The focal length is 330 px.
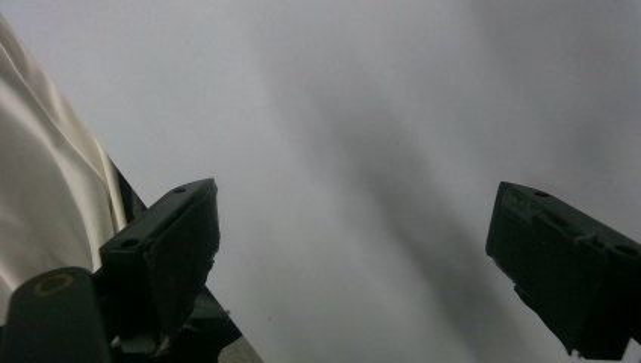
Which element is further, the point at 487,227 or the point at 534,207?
the point at 487,227

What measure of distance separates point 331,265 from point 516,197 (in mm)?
92

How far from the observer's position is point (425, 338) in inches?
6.03

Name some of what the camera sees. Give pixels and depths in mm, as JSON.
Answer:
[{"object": "pale cloth", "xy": [46, 165], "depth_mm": 200}]

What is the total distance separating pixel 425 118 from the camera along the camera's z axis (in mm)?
130

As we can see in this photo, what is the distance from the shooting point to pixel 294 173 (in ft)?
0.489

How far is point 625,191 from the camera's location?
120 mm

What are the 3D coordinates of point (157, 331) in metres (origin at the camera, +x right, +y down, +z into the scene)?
(-0.032, 0.030, 0.065)

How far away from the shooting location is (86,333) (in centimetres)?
4.7

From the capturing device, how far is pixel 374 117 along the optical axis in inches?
5.31

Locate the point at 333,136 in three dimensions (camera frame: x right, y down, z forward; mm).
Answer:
(6, -19, 141)

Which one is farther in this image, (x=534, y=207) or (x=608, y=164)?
(x=608, y=164)

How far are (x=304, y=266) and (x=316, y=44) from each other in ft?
0.330

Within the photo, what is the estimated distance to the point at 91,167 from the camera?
20.9cm

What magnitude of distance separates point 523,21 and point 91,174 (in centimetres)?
24.4

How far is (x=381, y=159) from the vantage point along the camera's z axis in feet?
0.454

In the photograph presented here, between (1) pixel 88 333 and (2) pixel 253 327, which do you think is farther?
(2) pixel 253 327

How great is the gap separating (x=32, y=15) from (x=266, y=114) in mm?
129
